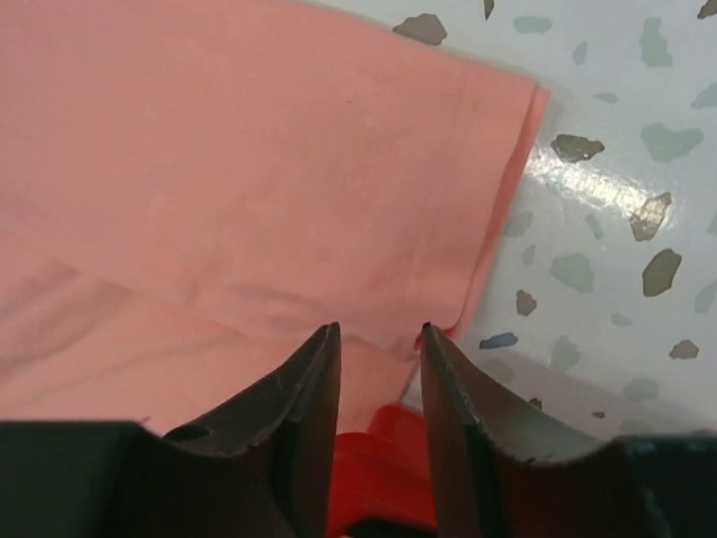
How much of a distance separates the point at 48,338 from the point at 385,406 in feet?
0.57

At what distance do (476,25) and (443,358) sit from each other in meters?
0.15

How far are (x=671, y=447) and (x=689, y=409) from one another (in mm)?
216

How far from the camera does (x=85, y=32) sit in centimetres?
23.4

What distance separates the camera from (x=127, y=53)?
0.760 ft

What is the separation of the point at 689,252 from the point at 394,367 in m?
0.13

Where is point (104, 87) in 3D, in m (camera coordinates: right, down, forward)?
(-0.113, -0.081, 0.237)

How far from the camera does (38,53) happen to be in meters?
0.24

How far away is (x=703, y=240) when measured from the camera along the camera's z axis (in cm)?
19.6

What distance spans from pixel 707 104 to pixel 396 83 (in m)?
0.12

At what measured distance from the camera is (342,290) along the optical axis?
229 mm

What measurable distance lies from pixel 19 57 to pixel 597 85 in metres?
0.25

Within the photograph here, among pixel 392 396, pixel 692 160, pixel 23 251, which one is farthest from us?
pixel 23 251

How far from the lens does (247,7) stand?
0.22m

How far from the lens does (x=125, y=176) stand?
24.2 centimetres

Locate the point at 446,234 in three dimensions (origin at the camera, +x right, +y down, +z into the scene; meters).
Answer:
(0.037, -0.015, 0.216)

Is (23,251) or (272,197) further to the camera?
(23,251)

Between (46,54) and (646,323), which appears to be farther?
(46,54)

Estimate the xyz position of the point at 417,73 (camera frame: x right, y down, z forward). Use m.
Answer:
(0.024, -0.079, 0.208)

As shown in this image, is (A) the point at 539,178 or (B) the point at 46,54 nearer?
(A) the point at 539,178

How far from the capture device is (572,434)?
6.9 cm

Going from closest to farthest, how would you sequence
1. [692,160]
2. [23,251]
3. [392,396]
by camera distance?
1. [692,160]
2. [392,396]
3. [23,251]

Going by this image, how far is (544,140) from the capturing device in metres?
0.20
